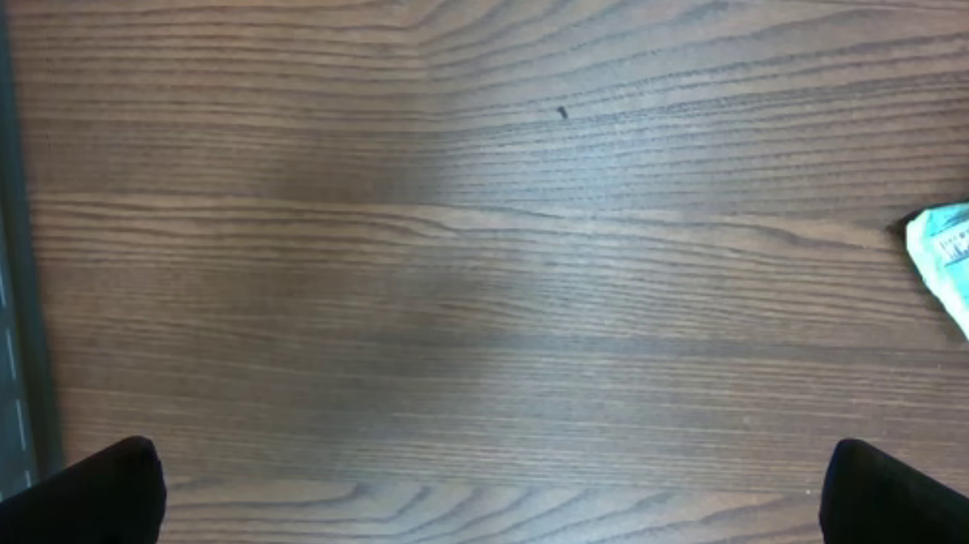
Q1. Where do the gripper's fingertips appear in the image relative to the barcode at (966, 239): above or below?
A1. In the image, the gripper's fingertips are below the barcode at (966, 239).

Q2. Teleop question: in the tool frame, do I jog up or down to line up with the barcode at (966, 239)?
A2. Move down.

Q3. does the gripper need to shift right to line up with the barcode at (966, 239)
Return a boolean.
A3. true

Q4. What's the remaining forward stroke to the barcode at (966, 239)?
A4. Still 23.9 centimeters.

